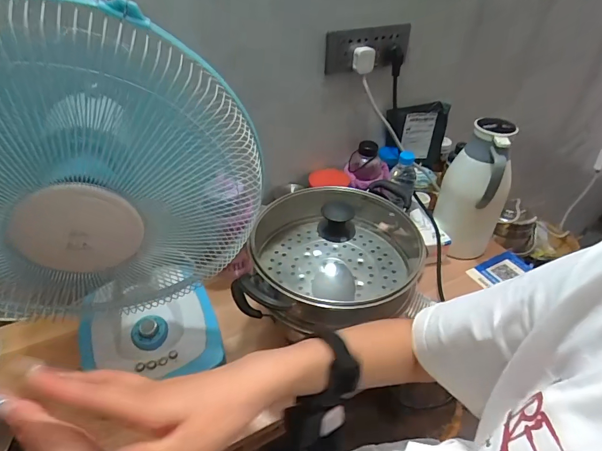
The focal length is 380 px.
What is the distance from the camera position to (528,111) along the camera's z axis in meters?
1.22

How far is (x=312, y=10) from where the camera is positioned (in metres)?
0.63

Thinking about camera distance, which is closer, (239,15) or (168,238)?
(168,238)

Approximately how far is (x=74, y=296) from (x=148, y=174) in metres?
0.25

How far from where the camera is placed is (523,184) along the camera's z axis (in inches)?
61.72

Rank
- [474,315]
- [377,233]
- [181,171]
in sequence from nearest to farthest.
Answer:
1. [474,315]
2. [181,171]
3. [377,233]

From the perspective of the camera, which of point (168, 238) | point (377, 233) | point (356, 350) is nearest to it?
point (356, 350)

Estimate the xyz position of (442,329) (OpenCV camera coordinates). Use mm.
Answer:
(128, 94, 342)

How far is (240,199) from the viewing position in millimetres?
539

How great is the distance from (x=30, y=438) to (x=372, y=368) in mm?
274

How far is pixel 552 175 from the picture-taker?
156.2 cm

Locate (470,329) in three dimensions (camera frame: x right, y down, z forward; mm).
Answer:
(140, 87, 314)

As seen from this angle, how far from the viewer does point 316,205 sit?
71.3 centimetres

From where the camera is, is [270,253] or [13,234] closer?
[13,234]

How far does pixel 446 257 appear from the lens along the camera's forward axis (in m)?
0.88

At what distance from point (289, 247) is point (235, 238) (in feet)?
0.46

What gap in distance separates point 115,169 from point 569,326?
1.522ft

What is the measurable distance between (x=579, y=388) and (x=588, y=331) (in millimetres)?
34

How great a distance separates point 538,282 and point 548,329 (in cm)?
4.2

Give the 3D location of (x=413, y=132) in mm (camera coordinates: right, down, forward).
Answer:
(268, -221, 897)

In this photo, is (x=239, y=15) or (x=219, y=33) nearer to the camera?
(x=239, y=15)

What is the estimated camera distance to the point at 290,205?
27.37 inches

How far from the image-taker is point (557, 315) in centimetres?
23.7
